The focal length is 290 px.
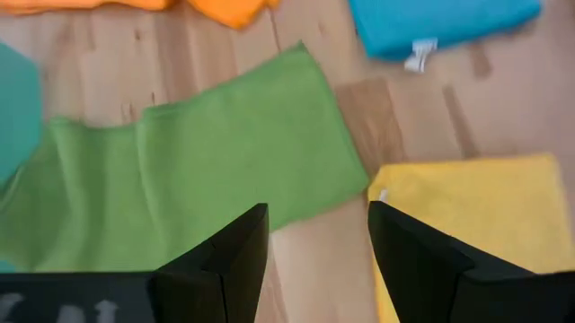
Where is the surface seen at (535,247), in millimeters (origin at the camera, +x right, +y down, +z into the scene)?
(188, 63, 219)

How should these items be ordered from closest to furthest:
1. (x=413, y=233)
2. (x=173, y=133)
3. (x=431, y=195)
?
(x=413, y=233)
(x=431, y=195)
(x=173, y=133)

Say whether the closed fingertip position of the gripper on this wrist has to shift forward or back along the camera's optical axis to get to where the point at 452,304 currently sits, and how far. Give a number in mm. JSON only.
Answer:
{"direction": "back", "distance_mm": 51}

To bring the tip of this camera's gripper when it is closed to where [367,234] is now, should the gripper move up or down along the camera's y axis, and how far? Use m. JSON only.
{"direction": "down", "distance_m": 0.040}

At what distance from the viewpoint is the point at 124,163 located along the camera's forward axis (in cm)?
28.9

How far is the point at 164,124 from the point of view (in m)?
0.285

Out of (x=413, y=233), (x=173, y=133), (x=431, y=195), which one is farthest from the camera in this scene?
(x=173, y=133)

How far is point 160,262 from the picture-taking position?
270 millimetres

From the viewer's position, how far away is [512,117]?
238 mm

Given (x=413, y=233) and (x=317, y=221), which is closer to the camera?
(x=413, y=233)

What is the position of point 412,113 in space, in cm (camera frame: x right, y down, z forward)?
(10.7, -4.5, 25.3)

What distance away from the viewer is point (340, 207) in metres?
0.253

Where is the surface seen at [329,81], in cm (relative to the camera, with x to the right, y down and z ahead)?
(3.6, -7.7, 26.9)

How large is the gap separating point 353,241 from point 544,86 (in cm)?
20.3

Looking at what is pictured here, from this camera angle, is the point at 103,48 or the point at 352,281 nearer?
the point at 352,281

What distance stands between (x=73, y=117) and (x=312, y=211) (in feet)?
0.904

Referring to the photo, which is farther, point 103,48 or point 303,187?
point 103,48

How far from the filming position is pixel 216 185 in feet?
0.888

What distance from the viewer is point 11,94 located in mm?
291

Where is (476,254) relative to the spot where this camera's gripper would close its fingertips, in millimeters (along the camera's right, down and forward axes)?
(32, 1, -45)

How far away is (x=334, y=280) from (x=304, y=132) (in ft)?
0.429

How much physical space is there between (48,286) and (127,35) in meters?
0.351

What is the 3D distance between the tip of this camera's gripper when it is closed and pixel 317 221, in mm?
148

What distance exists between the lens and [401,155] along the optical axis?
250 mm

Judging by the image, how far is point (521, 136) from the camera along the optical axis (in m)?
0.235

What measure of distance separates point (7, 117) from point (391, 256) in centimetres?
37.0

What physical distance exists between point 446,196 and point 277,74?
183 millimetres
